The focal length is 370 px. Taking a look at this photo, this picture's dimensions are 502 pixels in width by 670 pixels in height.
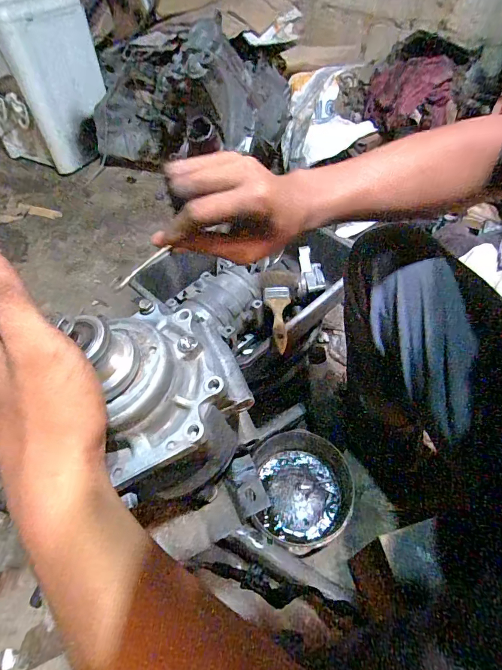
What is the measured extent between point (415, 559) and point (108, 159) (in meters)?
1.532

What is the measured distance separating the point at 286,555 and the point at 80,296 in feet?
2.609

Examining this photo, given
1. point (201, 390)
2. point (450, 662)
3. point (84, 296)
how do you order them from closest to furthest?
point (201, 390)
point (450, 662)
point (84, 296)

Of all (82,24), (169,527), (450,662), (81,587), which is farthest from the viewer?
(82,24)

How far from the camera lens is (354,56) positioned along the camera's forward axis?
1371 millimetres

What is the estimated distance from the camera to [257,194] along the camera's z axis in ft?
0.850

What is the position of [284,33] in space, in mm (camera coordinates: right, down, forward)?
(127, -1076, 1284)

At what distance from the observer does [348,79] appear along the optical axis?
1.116 metres

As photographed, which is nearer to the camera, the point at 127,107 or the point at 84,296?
the point at 84,296

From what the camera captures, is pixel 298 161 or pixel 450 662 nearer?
pixel 450 662

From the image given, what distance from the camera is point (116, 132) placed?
1369 millimetres

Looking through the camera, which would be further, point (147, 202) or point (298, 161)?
point (147, 202)

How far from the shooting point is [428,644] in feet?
1.303

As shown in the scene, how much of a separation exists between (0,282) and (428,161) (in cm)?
37.0

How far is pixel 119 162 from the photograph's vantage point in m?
1.420

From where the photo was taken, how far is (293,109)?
123.3 cm

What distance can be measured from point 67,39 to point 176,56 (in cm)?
45.5

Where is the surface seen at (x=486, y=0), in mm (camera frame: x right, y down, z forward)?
(719, -1017, 1054)

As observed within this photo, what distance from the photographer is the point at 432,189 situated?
33.9 centimetres

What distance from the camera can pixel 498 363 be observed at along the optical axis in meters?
0.464

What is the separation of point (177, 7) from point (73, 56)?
22.74 inches

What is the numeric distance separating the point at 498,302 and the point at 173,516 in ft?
1.451

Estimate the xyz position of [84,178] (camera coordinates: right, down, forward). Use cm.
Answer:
(-59.7, -57.5, 136.8)
